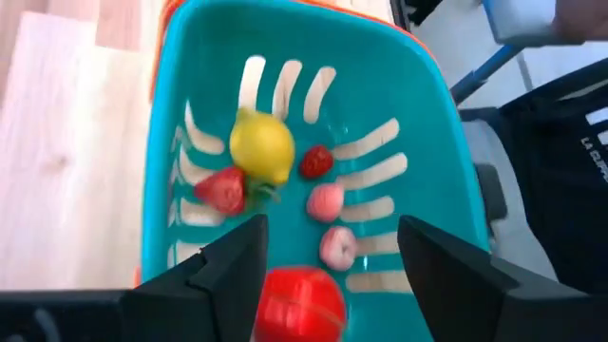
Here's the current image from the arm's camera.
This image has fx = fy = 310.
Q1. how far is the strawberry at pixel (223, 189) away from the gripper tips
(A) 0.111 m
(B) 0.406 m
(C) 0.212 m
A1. A

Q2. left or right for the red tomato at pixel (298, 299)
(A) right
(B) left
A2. B

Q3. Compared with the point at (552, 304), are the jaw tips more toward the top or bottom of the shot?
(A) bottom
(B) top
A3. B

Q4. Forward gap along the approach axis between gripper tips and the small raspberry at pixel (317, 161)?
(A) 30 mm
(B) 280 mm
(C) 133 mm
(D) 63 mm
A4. C

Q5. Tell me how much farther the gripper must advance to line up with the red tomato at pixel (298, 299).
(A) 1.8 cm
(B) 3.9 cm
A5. B

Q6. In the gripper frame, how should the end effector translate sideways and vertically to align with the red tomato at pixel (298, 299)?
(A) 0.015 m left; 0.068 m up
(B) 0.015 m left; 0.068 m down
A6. B

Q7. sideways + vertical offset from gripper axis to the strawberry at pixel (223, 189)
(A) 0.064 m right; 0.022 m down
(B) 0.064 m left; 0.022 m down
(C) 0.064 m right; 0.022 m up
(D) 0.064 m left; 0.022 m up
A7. B

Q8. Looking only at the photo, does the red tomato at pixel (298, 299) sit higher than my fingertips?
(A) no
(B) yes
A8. A

